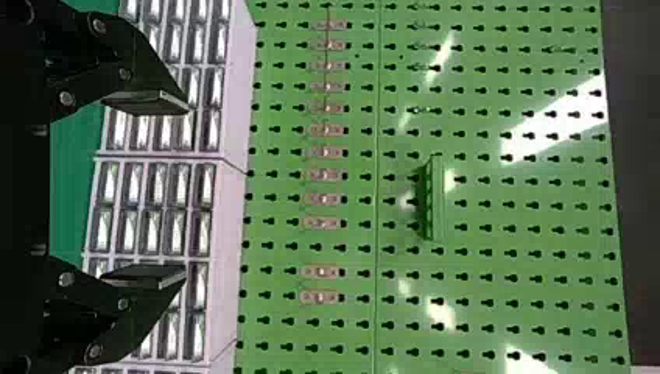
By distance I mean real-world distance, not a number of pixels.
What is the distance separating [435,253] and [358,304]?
0.187m

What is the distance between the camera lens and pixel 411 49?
765 mm

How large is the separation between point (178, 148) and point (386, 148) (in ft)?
1.333

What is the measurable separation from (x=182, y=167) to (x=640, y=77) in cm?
104.8

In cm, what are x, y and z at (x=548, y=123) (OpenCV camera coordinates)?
(46.6, -14.2, 71.5)

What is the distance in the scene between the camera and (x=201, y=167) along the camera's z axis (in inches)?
22.06

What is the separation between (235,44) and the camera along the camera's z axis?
0.622m

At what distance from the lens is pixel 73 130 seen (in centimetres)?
52.7

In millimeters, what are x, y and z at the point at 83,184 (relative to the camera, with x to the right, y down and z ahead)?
(-410, -9, 550)

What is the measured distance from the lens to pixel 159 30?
1.971 feet

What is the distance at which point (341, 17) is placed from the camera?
763 mm

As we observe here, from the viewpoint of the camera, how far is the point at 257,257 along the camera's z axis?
69.2 centimetres

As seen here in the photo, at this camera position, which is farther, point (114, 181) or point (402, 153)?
point (402, 153)

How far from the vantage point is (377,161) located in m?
0.714

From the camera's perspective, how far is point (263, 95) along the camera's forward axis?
2.434ft

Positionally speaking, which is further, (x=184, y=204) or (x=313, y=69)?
(x=313, y=69)

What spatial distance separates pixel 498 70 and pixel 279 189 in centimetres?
54.8

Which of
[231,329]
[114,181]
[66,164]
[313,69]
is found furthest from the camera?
[313,69]

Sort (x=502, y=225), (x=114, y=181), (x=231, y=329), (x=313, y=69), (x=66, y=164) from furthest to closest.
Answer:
(x=313, y=69) > (x=502, y=225) > (x=231, y=329) > (x=114, y=181) > (x=66, y=164)

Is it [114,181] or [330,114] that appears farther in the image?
[330,114]

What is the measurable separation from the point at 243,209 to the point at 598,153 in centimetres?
75.8

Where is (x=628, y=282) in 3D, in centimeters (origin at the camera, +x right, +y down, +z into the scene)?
(65.7, 20.6, 73.7)

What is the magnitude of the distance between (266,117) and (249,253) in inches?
11.51
